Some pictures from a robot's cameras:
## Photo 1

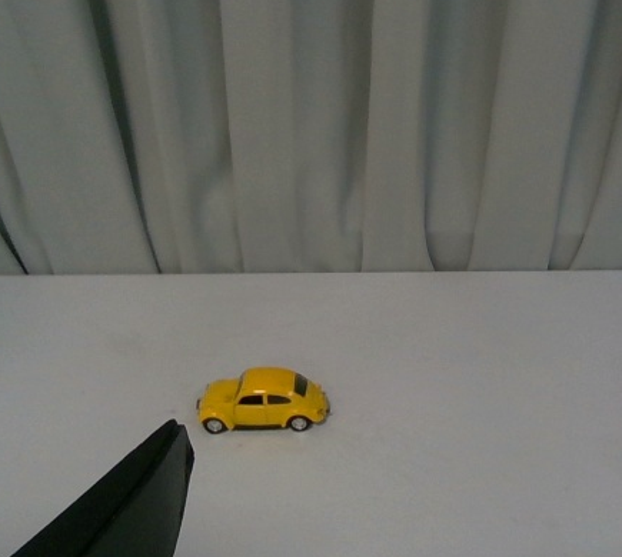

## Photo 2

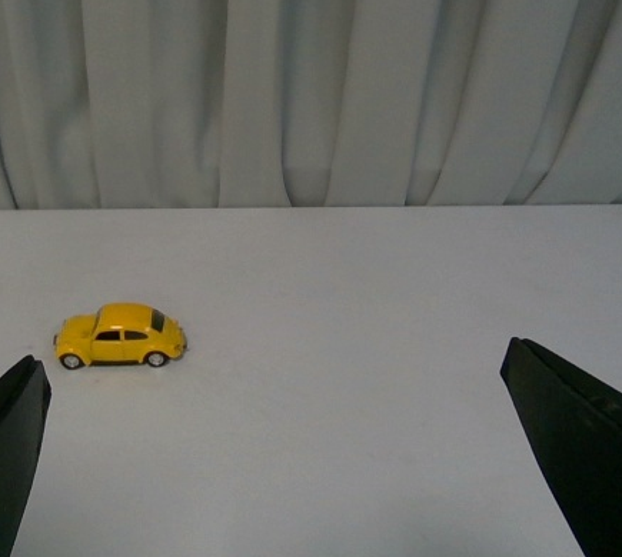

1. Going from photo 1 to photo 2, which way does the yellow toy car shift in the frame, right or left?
left
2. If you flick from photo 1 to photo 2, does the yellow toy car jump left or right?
left
